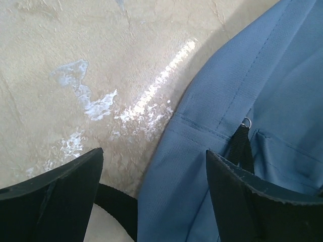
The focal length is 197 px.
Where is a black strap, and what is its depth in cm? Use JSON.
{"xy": [117, 202], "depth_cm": 16.9}
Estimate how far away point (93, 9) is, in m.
0.176
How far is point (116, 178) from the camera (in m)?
0.172
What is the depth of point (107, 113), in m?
0.173
